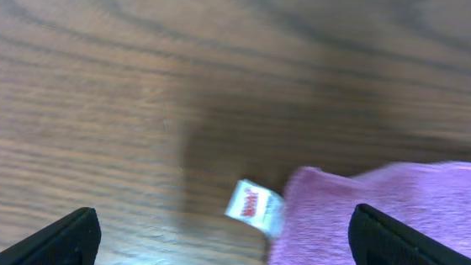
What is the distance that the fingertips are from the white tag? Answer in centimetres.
Around 6.1 cm
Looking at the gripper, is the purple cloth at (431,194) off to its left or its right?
Right
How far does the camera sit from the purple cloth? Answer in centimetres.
Around 14.7 cm
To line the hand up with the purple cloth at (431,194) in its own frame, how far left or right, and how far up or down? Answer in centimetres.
Right: 11.6 cm, then down: 2.7 cm
